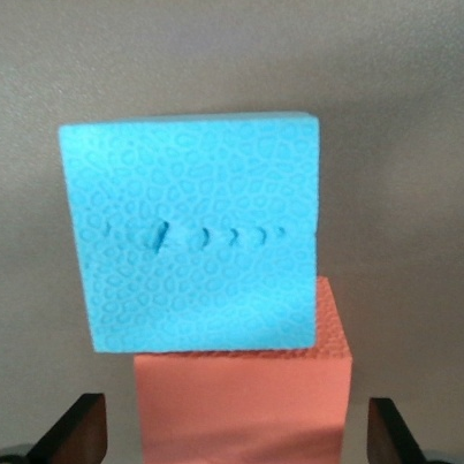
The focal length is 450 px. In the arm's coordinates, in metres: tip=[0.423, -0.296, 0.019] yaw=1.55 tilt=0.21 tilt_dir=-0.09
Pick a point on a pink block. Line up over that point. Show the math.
Pink block: at (243, 427)
Spot straight below the gripper: (238, 420)
Offset right in the picture ~ 0.005 m
Offset up in the picture ~ 0.021 m
Picture right, in the arm's axes = (cos(yaw), sin(yaw)) = (cos(1.55), sin(1.55)) = (0.021, 1.000)
Picture up, in the arm's axes = (-sin(yaw), cos(yaw)) = (-1.000, 0.021)
Move = offset right * picture right + offset up * picture up = 0.005 * (0.021, 1.000) + 0.021 * (-1.000, 0.021) = (-0.021, 0.005) m
New position = tip + move = (0.423, -0.296) + (-0.021, 0.005) = (0.402, -0.291) m
Distance to move = sqrt((-0.021)**2 + 0.005**2) = 0.022 m
Lined up before the move (within 0.02 m)? 0.022 >= 0.02, so no
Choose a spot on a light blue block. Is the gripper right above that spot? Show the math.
Light blue block: at (195, 208)
Spot straight below the gripper: (238, 420)
Offset right in the picture ~ -0.005 m
Offset up in the picture ~ 0.087 m
Picture right, in the arm's axes = (cos(yaw), sin(yaw)) = (cos(1.55), sin(1.55)) = (0.021, 1.000)
Picture up, in the arm's axes = (-sin(yaw), cos(yaw)) = (-1.000, 0.021)
Move = offset right * picture right + offset up * picture up = -0.005 * (0.021, 1.000) + 0.087 * (-1.000, 0.021) = (-0.087, -0.003) m
New position = tip + move = (0.423, -0.296) + (-0.087, -0.003) = (0.336, -0.299) m
Distance to move = sqrt((-0.087)**2 + (-0.003)**2) = 0.087 m
Lined up (within 0.02 m)? 0.087 >= 0.02, so no
